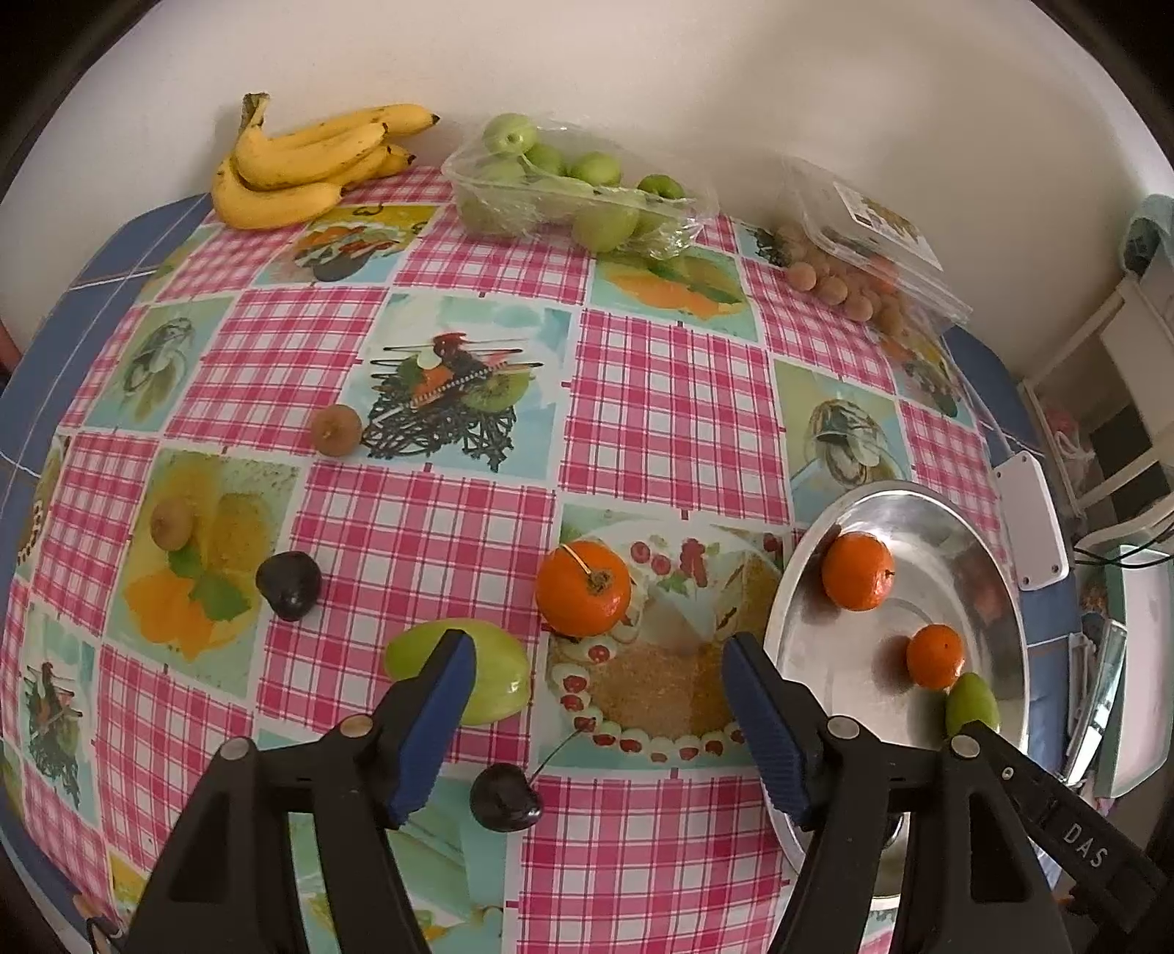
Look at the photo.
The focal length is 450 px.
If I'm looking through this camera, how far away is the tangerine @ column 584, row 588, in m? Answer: 0.158 meters
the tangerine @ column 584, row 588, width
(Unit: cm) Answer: 3.6 centimeters
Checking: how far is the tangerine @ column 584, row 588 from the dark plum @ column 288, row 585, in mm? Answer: 118 millimeters
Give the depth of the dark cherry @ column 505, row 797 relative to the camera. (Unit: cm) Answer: 13.6 centimeters
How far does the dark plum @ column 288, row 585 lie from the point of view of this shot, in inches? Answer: 5.8 inches
